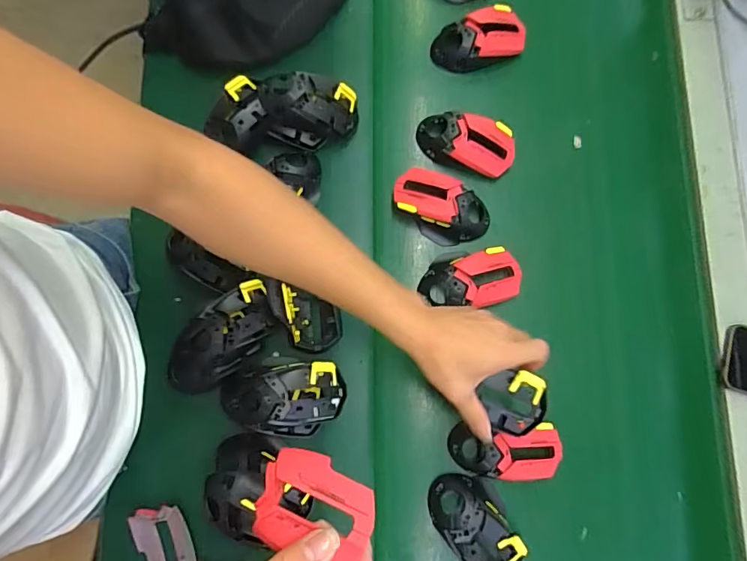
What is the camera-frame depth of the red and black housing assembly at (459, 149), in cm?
59.4
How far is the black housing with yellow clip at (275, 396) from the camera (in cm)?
51.7
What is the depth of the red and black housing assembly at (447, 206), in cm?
58.3
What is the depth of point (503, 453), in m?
0.517
